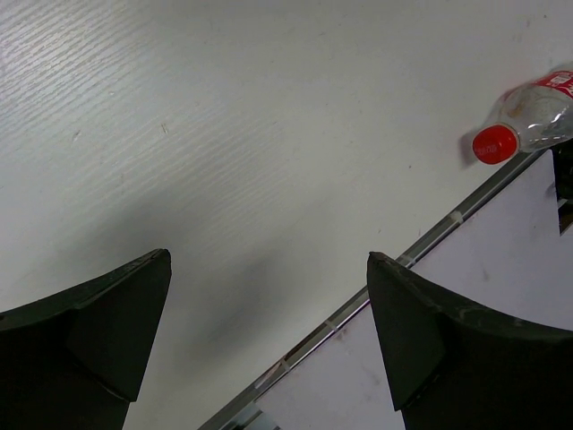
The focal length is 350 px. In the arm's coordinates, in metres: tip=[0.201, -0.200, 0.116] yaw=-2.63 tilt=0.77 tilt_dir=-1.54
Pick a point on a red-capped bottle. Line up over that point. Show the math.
Red-capped bottle: at (530, 117)
Going straight down, the gripper lands at: (211, 212)
Gap right in the image ≈ 0.256 m
Gap up in the image ≈ 0.067 m
Image right, in the arm's axes = (cos(yaw), sin(yaw)) = (cos(-2.63), sin(-2.63)) = (-0.872, -0.490)
Image up, in the arm's axes = (-sin(yaw), cos(yaw)) = (0.490, -0.872)
Move = gap right · image right + gap up · image up = 0.256 · (-0.872, -0.490) + 0.067 · (0.490, -0.872) = (-0.190, -0.184) m
Goal = tip + move = (0.201, -0.200) + (-0.190, -0.184) = (0.011, -0.384) m
Distance to move = √((-0.190)² + (-0.184)²) = 0.264 m
Lined up already (within 0.02 m)? 0.264 ≥ 0.02, so no
